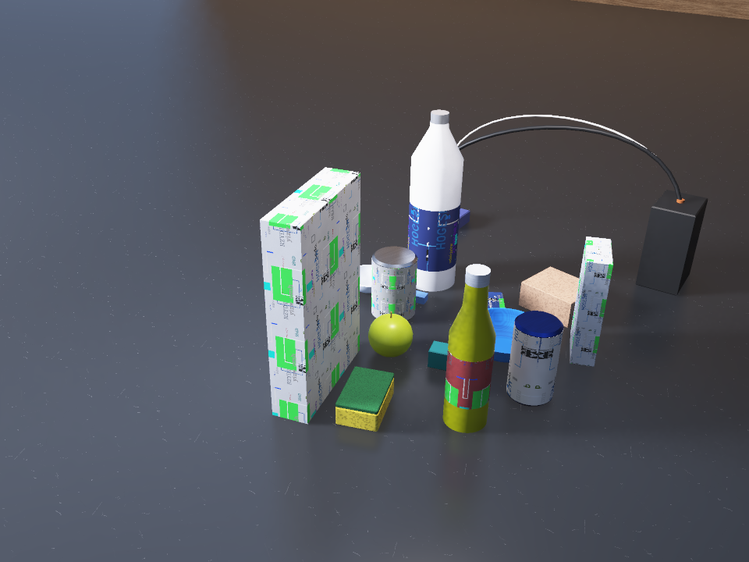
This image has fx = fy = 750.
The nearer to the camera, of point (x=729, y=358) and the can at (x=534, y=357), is the can at (x=534, y=357).
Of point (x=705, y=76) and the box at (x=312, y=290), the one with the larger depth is point (x=705, y=76).
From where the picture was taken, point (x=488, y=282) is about 0.919 m away.
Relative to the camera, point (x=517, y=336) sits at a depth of 1.020 m.
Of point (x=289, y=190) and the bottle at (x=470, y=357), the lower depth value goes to the bottle at (x=470, y=357).
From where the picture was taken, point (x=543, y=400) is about 1.052 m away.
